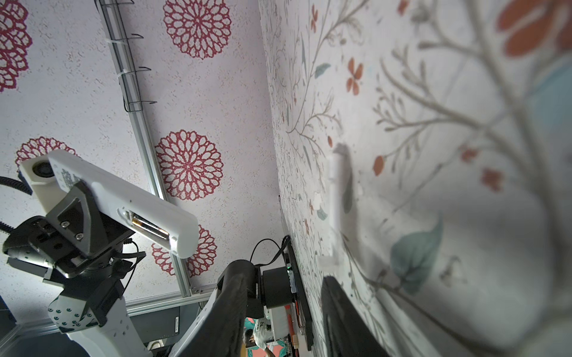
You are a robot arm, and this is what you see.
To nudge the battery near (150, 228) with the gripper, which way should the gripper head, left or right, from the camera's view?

left

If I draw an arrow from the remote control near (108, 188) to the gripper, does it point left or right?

right

